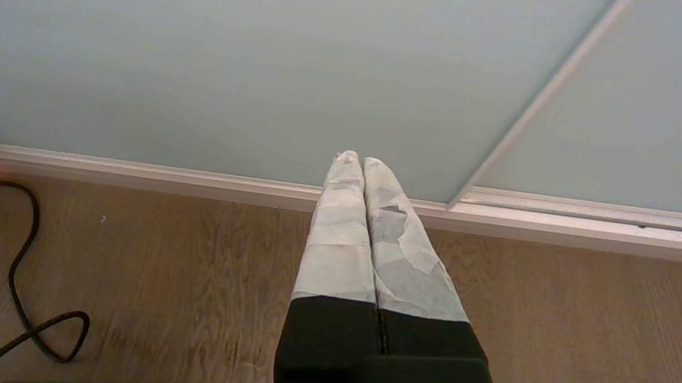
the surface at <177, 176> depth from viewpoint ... 724 millimetres.
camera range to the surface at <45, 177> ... 737 millimetres.
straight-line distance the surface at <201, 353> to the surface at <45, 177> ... 464 millimetres.
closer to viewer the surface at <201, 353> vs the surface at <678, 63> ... The surface at <678, 63>.
